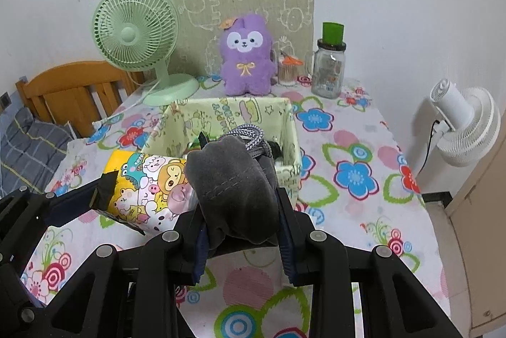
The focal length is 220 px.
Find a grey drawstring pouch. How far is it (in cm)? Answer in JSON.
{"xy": [234, 183], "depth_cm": 9.1}
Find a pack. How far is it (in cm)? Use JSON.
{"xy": [152, 183], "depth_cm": 12.4}
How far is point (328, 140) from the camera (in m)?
0.404
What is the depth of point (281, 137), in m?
0.346
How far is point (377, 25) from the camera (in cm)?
50.0
